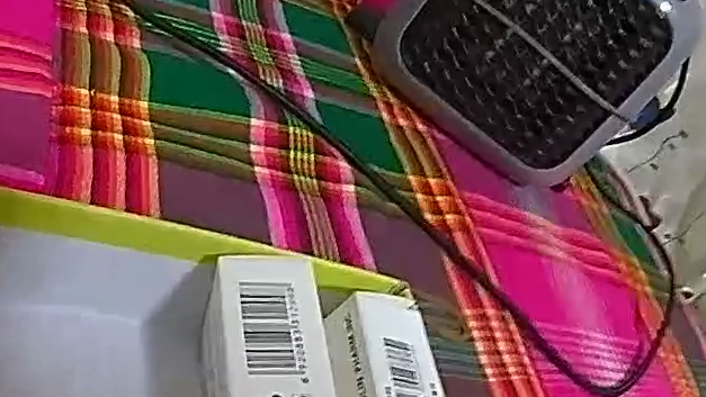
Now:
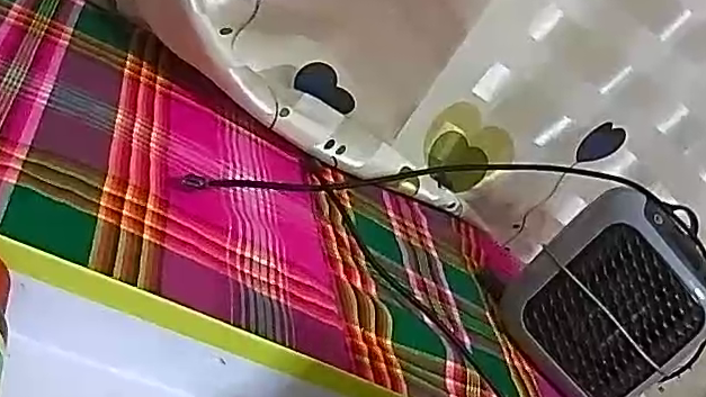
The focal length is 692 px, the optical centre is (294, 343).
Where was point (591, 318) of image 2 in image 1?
[501, 45]
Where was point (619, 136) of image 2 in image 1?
out of view
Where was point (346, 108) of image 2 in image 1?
out of view
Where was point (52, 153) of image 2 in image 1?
out of view
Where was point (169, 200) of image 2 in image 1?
out of view
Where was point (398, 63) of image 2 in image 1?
out of view
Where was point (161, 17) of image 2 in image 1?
out of view
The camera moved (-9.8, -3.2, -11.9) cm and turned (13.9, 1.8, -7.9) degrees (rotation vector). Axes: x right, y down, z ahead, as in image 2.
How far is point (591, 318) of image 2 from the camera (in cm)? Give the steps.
Same point in image 1: (501, 45)
Lens distortion: too large to triangulate
Depth: about 41.2 cm
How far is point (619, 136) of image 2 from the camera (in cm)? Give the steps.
Same point in image 1: out of view, so can't triangulate
Depth: about 47.0 cm
